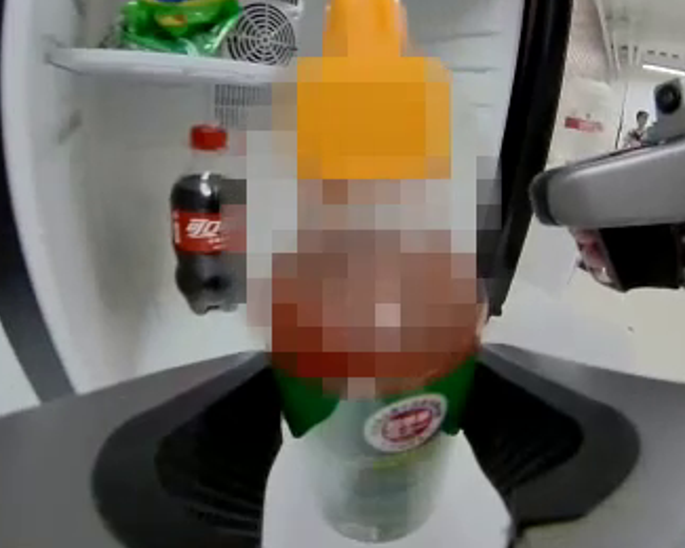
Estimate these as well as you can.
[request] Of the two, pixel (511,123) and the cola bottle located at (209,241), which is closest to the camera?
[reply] The cola bottle located at (209,241)
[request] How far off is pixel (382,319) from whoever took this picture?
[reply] 62 millimeters
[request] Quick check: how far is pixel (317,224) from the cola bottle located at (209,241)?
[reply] 203 millimeters
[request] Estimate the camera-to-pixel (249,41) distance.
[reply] 264 millimeters
